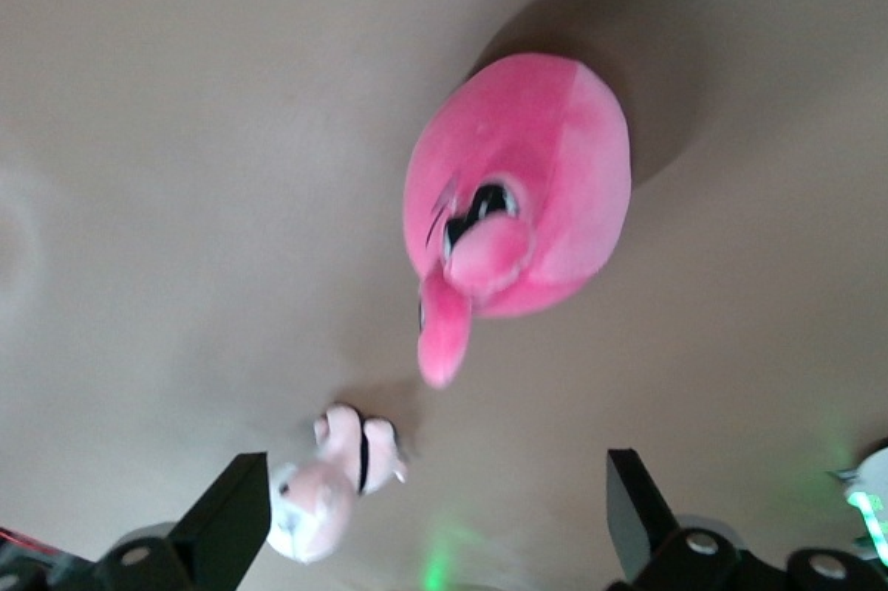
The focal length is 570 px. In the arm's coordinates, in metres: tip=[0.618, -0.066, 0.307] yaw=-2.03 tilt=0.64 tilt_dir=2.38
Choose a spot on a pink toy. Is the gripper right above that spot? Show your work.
Pink toy: pixel (517, 189)
Spot straight below the gripper: (537, 92)
Error right in the image ~ 0.000 m
Error up in the image ~ -0.017 m
Image right, in the arm's axes = (cos(yaw), sin(yaw)) = (cos(-2.03), sin(-2.03)) = (-0.443, -0.896)
Image up, in the arm's axes = (-sin(yaw), cos(yaw)) = (0.896, -0.443)
Move = error right * image right + error up * image up = 0.000 * (-0.443, -0.896) + (-0.017) * (0.896, -0.443) = (-0.015, 0.008) m
Goal = tip + move = (0.618, -0.066) + (-0.015, 0.008) = (0.603, -0.058) m
Distance to move = sqrt((-0.015)**2 + 0.008**2) = 0.017 m
Lined up (within 0.02 m)? 0.017 < 0.02, so yes
